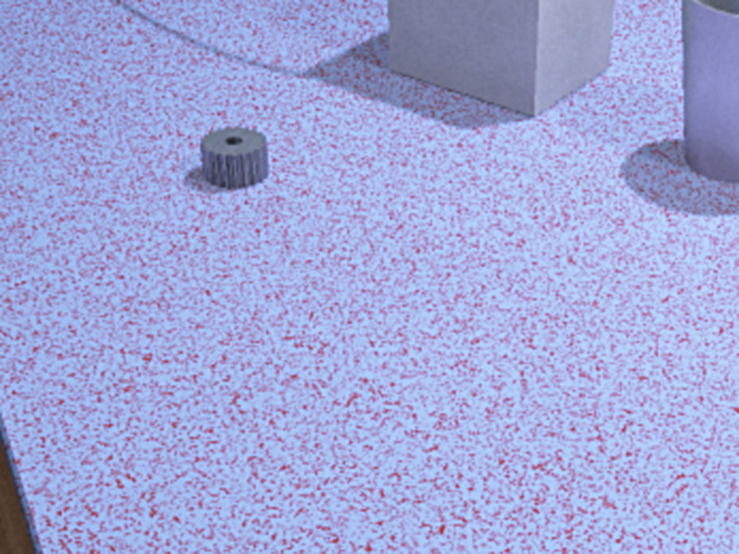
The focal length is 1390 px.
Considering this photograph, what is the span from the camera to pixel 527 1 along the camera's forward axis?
2.863 ft

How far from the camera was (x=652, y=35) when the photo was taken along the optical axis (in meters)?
1.03

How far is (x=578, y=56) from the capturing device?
36.69 inches

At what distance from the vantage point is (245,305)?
73.4cm

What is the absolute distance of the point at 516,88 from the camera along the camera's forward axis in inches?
35.80

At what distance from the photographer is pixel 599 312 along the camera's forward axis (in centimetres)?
72.0

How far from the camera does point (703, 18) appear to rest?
30.75 inches
